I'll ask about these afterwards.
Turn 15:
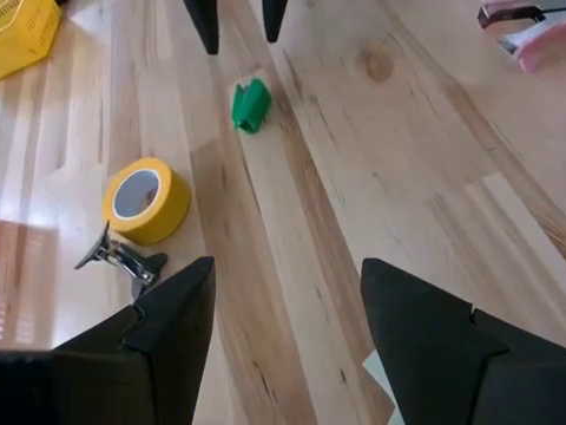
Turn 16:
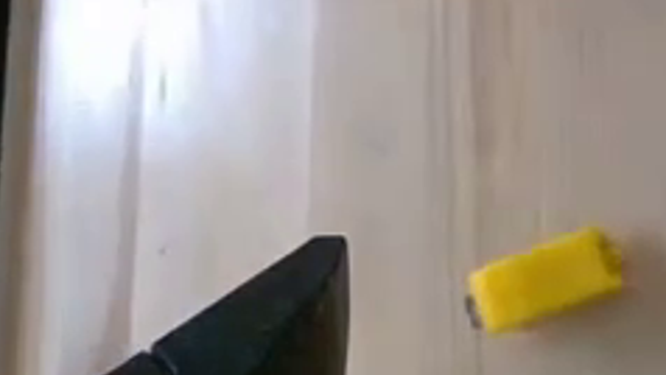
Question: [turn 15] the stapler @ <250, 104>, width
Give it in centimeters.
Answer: 2.8

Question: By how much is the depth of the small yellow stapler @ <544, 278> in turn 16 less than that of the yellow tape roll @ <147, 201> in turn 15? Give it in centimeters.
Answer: 3.6

